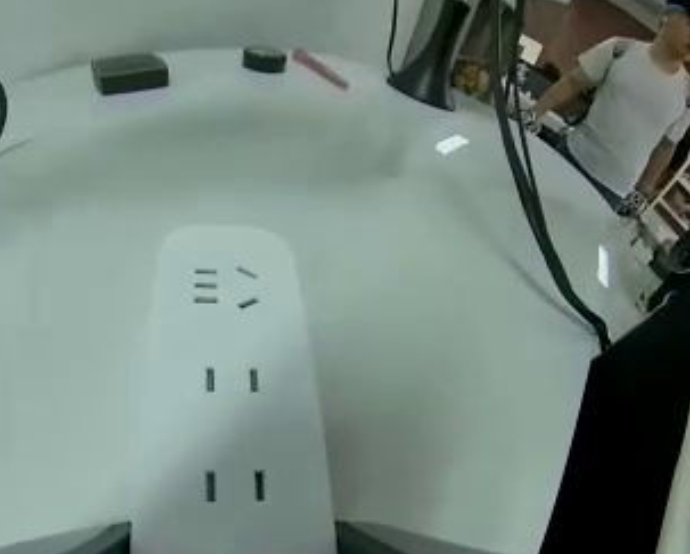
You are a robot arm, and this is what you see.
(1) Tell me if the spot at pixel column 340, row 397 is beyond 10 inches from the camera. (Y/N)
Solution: N
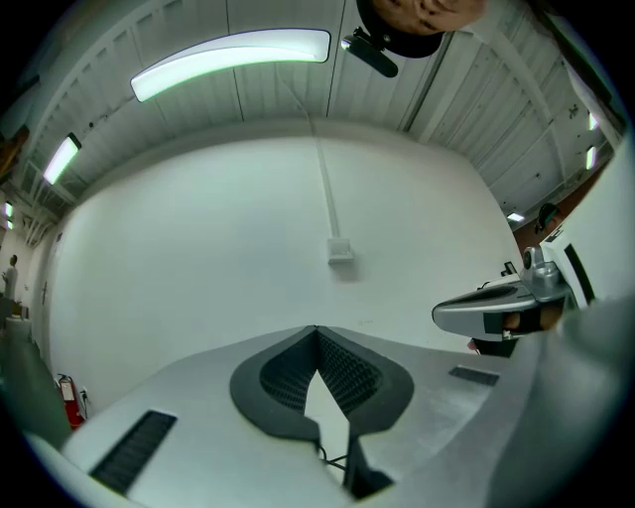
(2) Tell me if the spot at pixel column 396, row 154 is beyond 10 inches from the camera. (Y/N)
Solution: Y
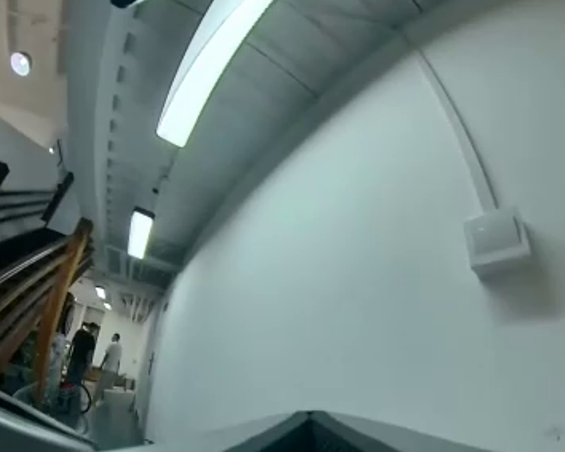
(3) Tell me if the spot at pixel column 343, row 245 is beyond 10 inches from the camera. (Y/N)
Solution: Y
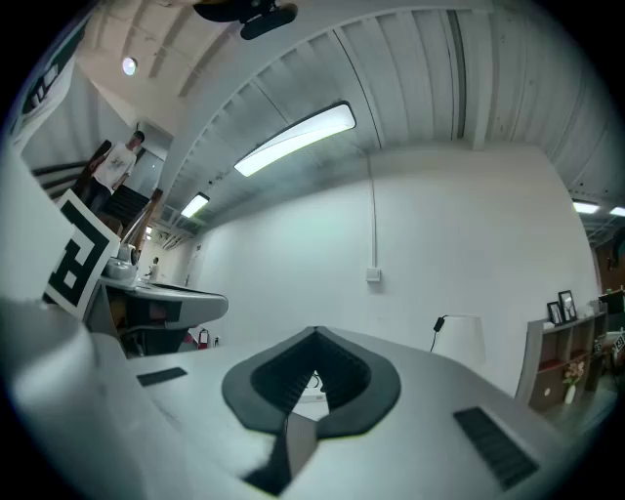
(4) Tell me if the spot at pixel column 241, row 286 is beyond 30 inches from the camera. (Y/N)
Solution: Y
